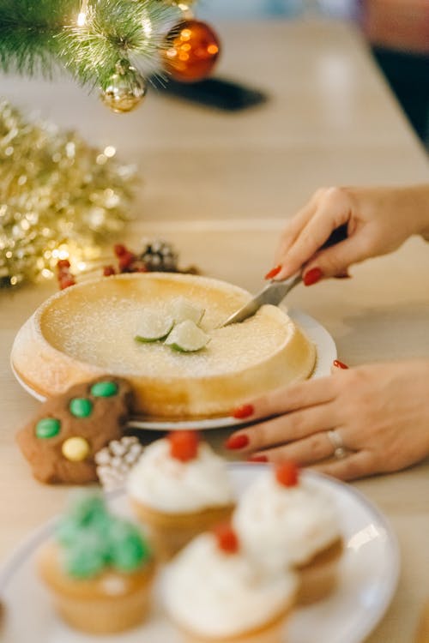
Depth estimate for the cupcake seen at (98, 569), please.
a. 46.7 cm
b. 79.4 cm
b.
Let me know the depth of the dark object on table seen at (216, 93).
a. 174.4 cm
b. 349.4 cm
a.
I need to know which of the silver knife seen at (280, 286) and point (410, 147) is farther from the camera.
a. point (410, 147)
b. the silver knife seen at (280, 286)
a.
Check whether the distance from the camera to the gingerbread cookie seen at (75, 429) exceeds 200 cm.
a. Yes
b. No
b.
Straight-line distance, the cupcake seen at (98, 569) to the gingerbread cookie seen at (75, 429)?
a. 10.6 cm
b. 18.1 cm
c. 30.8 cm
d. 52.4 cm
b.
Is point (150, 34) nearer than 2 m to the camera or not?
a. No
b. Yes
b.
